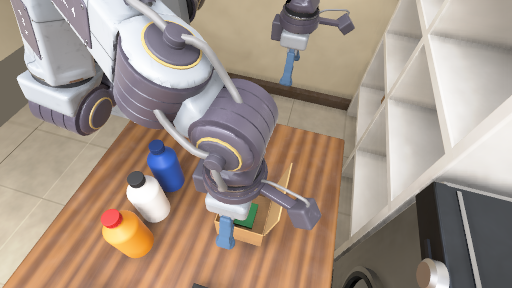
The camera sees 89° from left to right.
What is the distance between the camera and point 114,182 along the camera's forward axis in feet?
2.70

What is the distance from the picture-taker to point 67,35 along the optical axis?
1.026 feet

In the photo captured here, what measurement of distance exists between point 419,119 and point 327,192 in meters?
0.65

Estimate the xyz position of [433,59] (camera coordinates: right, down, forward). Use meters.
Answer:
(0.599, -0.285, 0.877)

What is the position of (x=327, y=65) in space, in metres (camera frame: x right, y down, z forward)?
(0.550, -0.603, 1.997)

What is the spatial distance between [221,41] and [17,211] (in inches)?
69.84

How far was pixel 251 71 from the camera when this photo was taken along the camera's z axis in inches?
88.24

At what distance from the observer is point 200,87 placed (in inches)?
7.21

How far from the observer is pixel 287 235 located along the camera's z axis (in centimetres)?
75.0

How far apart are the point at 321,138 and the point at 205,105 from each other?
82.4 cm

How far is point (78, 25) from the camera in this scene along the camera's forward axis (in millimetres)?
206

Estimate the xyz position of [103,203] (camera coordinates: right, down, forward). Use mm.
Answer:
(-458, 179, 781)

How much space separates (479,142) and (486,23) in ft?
1.96

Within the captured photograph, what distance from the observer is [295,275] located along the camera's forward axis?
68.9 centimetres

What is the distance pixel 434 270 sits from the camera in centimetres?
51.8

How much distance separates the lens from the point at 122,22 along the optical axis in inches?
6.71

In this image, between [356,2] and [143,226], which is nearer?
[143,226]

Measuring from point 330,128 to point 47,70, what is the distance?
6.393ft

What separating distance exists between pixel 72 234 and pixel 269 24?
1706 millimetres

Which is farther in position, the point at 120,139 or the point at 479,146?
the point at 120,139

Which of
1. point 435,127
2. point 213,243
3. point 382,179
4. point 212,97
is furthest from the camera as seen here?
point 382,179

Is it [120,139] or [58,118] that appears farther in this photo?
[120,139]

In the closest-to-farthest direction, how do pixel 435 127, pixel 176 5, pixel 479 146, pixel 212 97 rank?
pixel 212 97, pixel 176 5, pixel 479 146, pixel 435 127
